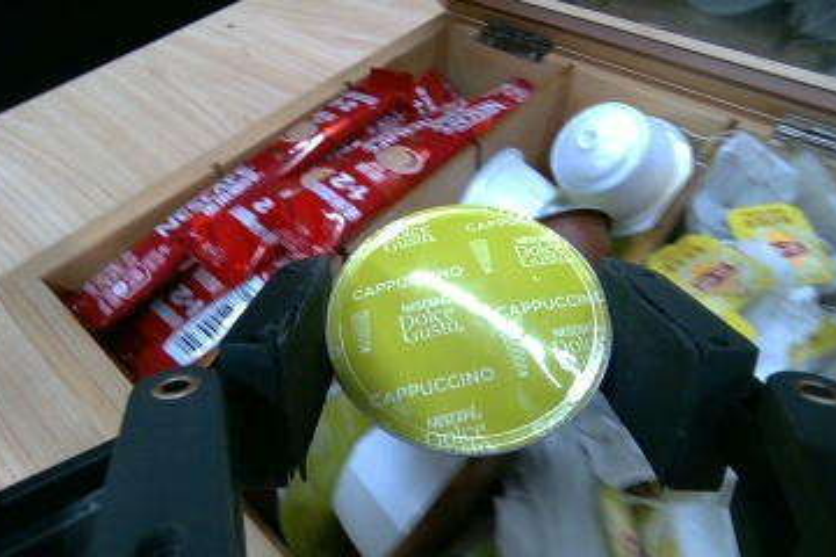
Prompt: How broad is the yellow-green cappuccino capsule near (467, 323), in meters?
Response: Approximately 0.047 m.

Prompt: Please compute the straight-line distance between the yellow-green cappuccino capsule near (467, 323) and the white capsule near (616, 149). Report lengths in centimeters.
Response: My estimate is 12.9 cm.

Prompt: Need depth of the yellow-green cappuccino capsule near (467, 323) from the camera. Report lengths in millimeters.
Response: Somewhere near 82 mm.

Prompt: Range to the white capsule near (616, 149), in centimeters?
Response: 18.1 cm or so.

